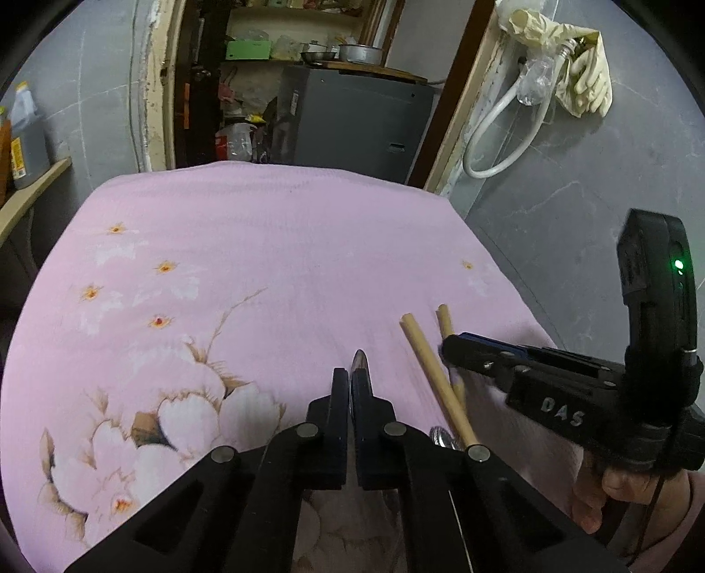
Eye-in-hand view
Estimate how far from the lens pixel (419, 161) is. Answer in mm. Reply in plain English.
Pixel (419, 161) sits 696 millimetres from the camera.
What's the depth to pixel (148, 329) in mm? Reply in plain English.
The depth at pixel (148, 329) is 132 millimetres.
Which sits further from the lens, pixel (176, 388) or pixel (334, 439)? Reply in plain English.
Comparing how far pixel (334, 439) and pixel (176, 388) are from the camera, the farther is pixel (176, 388).
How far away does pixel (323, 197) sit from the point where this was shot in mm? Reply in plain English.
Pixel (323, 197) is at a depth of 249 millimetres.
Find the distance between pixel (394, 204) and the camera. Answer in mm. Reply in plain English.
Pixel (394, 204) appears at a camera distance of 280 millimetres.
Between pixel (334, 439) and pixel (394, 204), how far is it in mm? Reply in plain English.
Taking depth into account, pixel (394, 204) and pixel (334, 439) are 262 millimetres apart.
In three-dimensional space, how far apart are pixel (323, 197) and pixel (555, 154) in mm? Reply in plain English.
The direct distance between pixel (323, 197) and pixel (555, 154) works out to 574 millimetres.
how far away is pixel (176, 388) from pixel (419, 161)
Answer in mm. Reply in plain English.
The actual distance between pixel (419, 161) and pixel (176, 388) is close to 803 millimetres.
